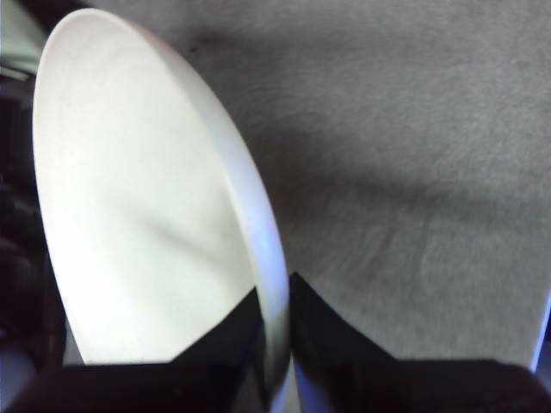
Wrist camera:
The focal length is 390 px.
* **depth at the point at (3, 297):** 0.41 m
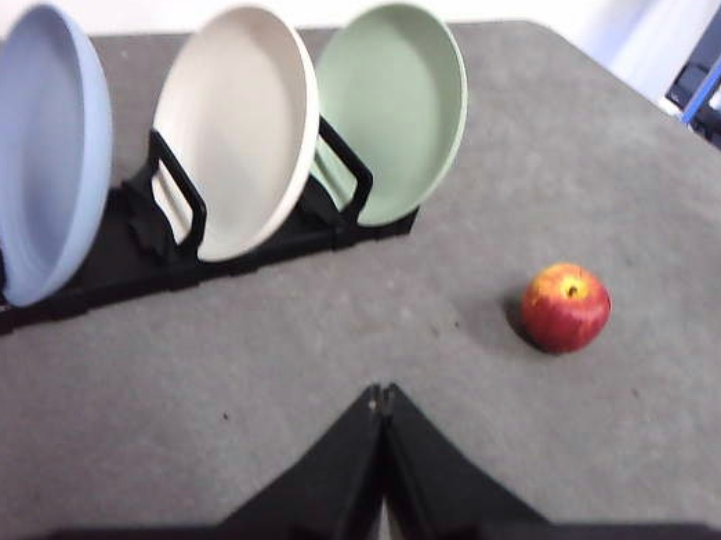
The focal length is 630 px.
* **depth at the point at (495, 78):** 0.92 m
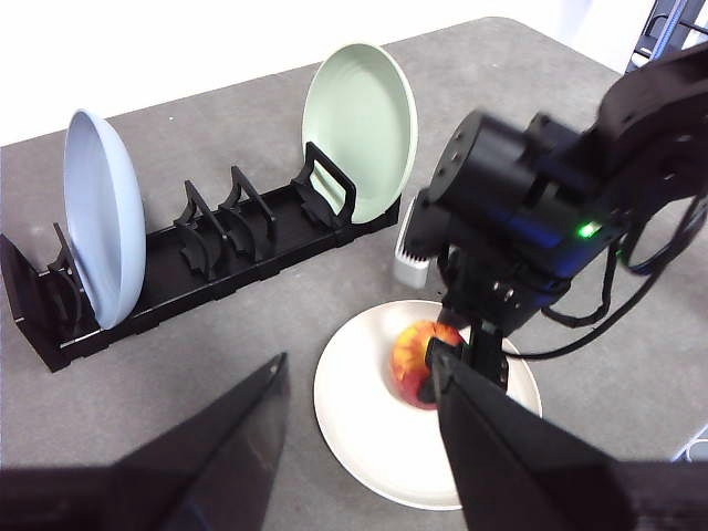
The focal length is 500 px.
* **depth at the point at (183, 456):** 0.08 m
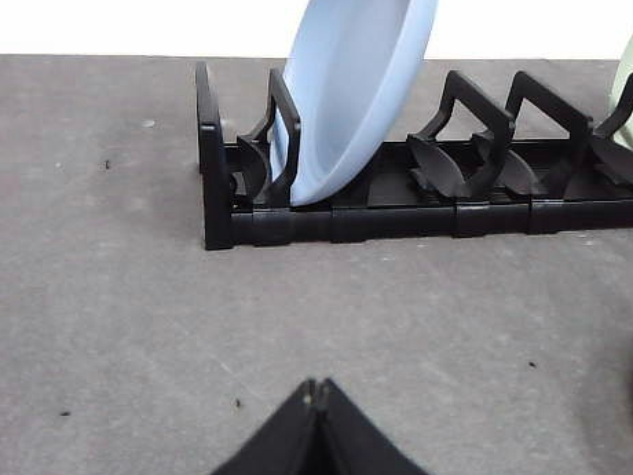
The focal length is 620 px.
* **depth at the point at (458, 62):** 0.77 m
